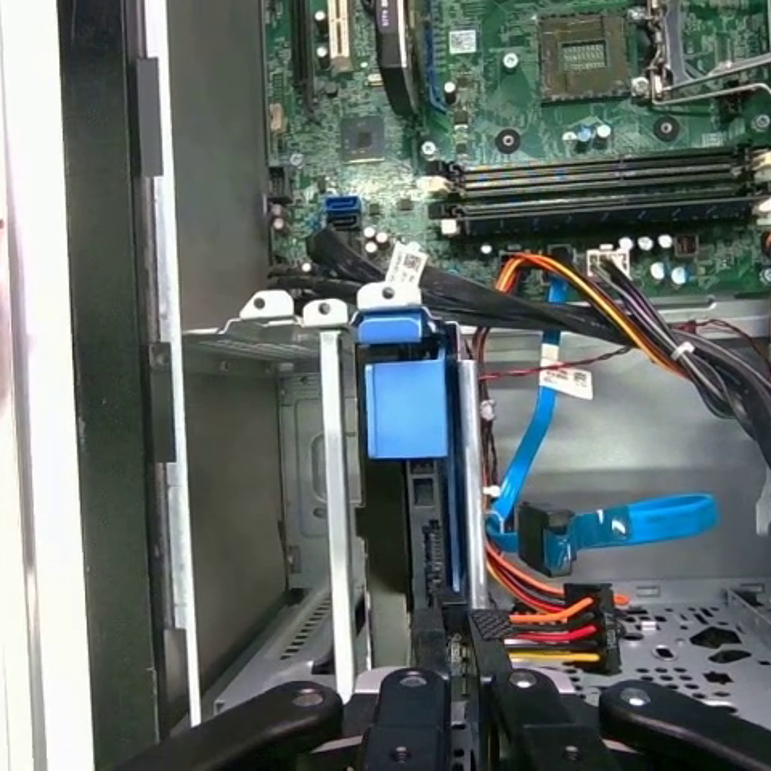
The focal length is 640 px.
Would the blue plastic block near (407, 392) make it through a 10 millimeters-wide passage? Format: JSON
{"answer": false}
